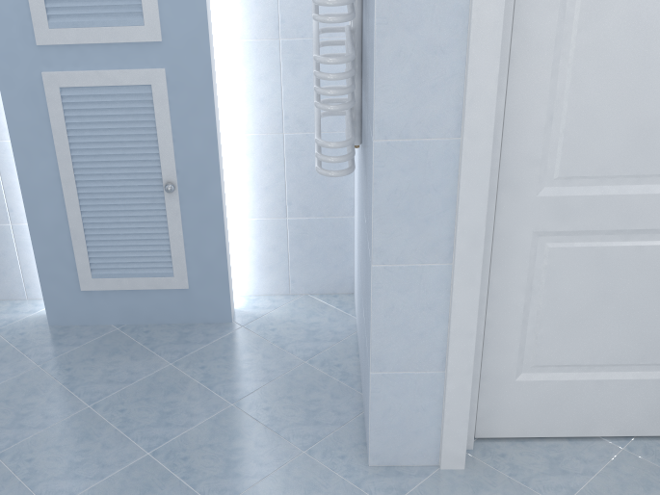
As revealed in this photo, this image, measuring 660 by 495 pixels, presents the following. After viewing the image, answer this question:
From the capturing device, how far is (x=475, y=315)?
7.32 ft

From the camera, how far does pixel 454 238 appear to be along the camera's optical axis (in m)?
2.15

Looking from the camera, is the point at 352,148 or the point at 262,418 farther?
the point at 262,418

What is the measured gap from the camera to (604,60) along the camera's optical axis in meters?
2.07

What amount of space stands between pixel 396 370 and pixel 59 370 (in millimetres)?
1278

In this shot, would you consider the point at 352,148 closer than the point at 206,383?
Yes

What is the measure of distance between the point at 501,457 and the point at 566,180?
847mm

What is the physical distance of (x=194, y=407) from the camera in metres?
2.73

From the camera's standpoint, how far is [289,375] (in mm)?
2888

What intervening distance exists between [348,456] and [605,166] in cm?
109

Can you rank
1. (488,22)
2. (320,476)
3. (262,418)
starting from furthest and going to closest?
(262,418) > (320,476) > (488,22)

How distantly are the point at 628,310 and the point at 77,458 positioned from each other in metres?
1.65

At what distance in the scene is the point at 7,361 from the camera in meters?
2.97

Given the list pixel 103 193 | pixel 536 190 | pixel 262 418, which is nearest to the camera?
pixel 536 190

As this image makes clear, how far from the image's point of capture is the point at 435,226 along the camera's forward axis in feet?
6.98

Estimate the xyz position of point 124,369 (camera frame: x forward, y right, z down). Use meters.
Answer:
(2.93, -0.71, 0.42)

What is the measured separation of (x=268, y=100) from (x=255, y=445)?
1.20 meters

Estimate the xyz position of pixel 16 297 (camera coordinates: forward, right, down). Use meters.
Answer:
(3.35, -1.25, 0.20)

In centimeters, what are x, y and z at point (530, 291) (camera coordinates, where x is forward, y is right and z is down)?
(236, 54, 12)

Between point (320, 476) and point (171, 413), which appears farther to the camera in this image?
point (171, 413)

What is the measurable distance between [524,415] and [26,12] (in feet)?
6.44

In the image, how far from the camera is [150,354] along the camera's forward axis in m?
3.00

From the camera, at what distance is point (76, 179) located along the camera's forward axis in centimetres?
291
